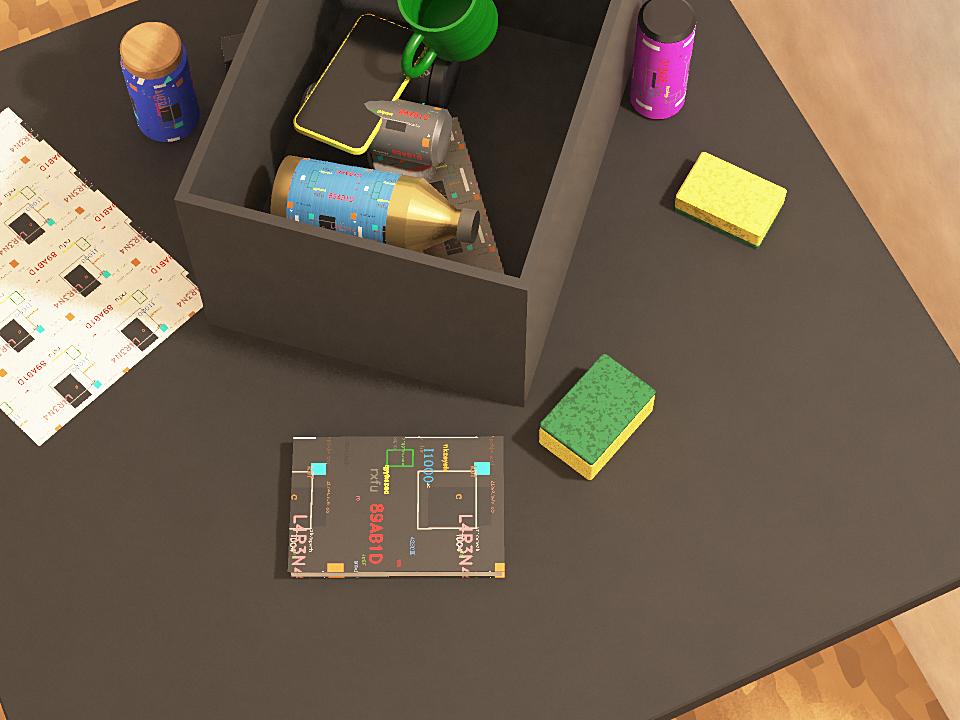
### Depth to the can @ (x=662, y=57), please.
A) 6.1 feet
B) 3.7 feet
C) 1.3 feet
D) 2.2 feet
A)

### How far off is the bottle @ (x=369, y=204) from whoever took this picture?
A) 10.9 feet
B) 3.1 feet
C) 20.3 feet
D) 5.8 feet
D)

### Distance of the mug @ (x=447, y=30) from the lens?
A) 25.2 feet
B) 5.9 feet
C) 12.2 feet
B)

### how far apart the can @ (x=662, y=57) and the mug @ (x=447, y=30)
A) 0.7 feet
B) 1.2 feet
A)

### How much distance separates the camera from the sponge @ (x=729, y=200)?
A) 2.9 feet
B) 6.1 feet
B)

